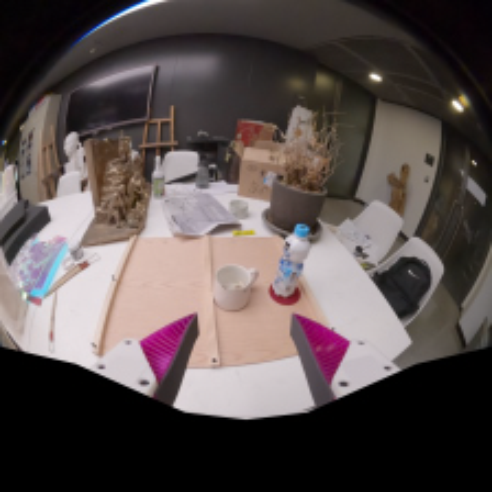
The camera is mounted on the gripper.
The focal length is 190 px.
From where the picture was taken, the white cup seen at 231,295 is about 41cm away.
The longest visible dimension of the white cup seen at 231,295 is 11cm.
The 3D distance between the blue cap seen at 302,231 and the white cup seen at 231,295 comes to 20cm.
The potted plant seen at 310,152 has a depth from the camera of 68cm.
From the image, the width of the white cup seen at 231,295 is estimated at 8cm.
